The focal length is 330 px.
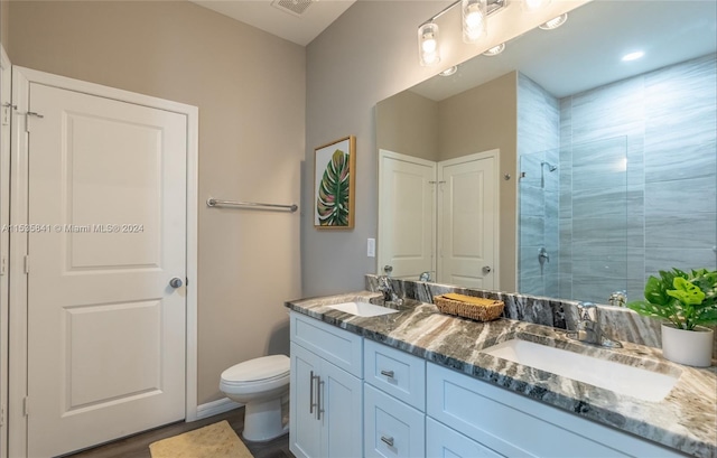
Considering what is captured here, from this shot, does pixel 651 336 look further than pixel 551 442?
Yes

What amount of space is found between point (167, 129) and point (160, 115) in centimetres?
9

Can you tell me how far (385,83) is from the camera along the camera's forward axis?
2.04 meters

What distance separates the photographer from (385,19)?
202 cm

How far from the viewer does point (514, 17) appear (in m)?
1.42

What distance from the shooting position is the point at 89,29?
191cm

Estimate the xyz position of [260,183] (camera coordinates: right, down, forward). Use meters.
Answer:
(-0.74, -0.35, 2.52)

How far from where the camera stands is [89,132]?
75.4 inches

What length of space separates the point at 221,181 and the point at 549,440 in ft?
7.45

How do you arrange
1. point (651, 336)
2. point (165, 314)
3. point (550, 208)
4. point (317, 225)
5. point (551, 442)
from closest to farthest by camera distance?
point (551, 442) → point (651, 336) → point (550, 208) → point (165, 314) → point (317, 225)

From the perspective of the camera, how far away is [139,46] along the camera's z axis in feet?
6.79

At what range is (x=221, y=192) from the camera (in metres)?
2.35

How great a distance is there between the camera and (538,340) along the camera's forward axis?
1141mm

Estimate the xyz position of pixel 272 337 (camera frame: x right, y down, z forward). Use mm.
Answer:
(-666, 845, 2596)

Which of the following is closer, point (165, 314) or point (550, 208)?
point (550, 208)

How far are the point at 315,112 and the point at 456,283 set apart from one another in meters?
1.75

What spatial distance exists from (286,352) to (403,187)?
1680 mm

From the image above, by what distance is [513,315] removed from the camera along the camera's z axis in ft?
4.58

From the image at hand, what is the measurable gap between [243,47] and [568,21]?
2109 millimetres

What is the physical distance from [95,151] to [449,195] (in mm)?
2018

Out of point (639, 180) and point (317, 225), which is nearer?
point (639, 180)

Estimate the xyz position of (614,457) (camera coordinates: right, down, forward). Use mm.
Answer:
(513, 458, 669)

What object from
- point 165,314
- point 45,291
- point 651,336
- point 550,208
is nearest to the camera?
point 651,336
